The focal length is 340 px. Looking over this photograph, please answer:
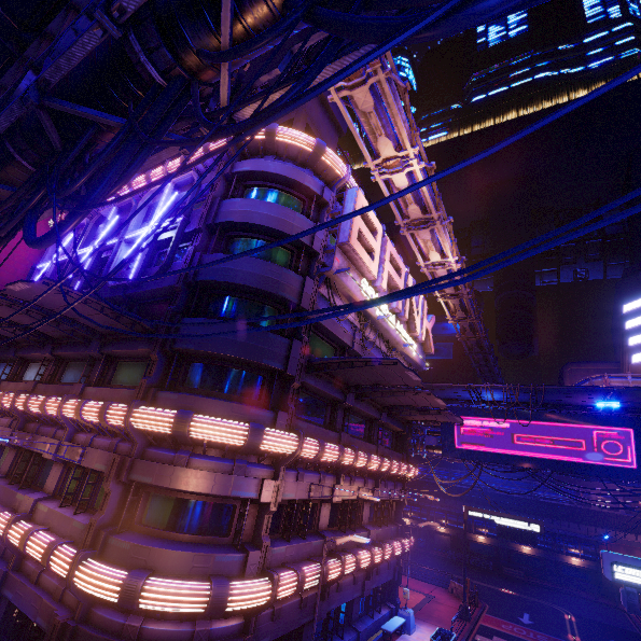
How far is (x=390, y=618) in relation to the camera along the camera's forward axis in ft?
69.8

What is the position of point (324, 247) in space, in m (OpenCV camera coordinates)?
(0.22, -3.54, 16.79)

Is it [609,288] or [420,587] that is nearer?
[420,587]

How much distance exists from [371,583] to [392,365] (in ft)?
45.9

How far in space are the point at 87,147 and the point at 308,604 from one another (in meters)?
17.7

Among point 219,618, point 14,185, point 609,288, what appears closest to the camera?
point 14,185

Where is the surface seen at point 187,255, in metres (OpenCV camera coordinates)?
(-5.77, -2.81, 15.26)

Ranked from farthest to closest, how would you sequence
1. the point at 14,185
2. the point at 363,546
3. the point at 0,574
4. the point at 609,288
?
1. the point at 609,288
2. the point at 363,546
3. the point at 0,574
4. the point at 14,185

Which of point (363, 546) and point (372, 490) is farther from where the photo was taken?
point (372, 490)

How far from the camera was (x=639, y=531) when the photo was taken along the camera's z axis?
3680cm

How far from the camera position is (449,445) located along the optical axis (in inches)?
1152

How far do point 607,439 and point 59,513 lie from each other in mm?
31932

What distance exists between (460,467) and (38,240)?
6499cm

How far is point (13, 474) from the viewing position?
1608 cm

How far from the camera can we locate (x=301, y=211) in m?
17.3

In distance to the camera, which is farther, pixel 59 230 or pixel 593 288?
pixel 593 288

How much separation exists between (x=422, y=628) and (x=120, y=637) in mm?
19368

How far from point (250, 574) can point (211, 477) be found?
345cm

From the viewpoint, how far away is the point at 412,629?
2012 centimetres

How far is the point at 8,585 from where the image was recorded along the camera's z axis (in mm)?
12671

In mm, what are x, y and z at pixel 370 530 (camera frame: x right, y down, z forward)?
(2846, 12056, 19417)

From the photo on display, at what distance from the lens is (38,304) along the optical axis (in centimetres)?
1416

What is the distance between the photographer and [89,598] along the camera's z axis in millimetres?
10609
